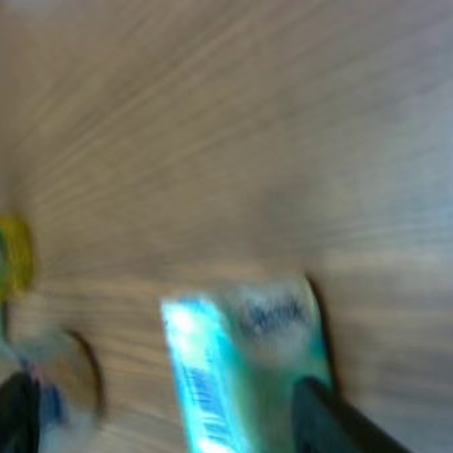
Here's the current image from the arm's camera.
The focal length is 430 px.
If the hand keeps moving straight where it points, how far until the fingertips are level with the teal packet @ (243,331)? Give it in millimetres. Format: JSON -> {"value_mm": 24}
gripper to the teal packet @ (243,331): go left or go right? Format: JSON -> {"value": "right"}
